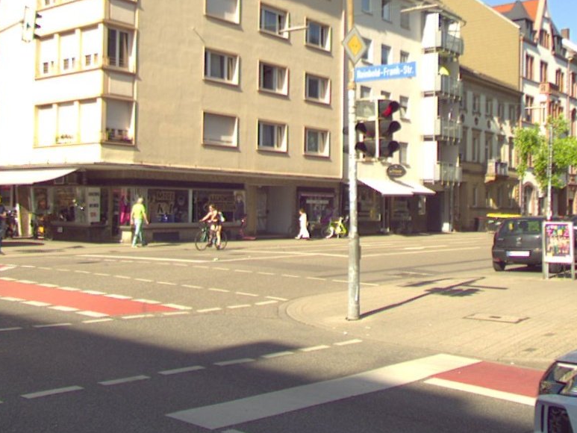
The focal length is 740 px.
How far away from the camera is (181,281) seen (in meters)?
16.1

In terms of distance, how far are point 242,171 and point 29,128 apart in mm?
9542

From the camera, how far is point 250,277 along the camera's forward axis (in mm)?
17265

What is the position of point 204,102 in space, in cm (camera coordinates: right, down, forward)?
(-363, -481, 3204)

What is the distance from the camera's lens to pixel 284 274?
59.7 ft

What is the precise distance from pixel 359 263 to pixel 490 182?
35.6 metres

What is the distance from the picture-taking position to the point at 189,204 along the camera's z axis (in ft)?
119

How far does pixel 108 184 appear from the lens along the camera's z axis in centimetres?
2990

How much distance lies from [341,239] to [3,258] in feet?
67.0

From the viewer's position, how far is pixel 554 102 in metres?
65.2

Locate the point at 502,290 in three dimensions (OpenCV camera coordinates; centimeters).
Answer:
(419, 140, 1484)

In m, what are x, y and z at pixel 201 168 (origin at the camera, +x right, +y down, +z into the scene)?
(-3.78, -2.01, 31.87)

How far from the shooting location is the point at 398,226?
45248 mm

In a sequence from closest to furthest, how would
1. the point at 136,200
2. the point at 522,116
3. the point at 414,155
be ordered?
the point at 136,200
the point at 414,155
the point at 522,116

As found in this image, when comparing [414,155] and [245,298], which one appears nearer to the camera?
[245,298]

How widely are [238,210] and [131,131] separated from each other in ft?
22.3

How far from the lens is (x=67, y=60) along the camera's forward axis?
2933cm

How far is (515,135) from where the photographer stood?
54.3m

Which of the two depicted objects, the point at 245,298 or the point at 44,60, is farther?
the point at 44,60

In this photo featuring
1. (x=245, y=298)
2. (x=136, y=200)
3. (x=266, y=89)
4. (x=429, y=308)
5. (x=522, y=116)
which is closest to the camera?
(x=429, y=308)

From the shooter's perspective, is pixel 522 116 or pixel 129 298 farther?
pixel 522 116

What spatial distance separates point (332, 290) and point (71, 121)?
17.7 metres

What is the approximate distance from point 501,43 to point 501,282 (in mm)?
49035
